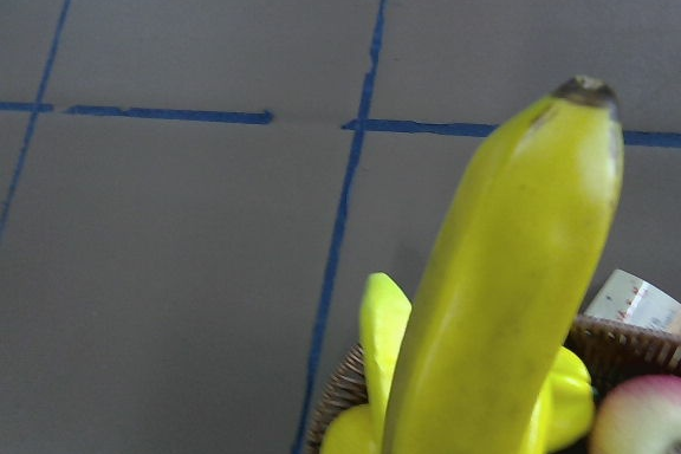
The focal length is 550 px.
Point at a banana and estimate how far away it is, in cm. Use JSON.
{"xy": [518, 246], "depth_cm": 10.5}
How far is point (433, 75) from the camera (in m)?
0.438
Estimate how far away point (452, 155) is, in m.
0.417
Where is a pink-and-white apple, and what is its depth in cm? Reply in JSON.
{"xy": [670, 443], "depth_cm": 25.8}
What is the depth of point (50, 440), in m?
0.498
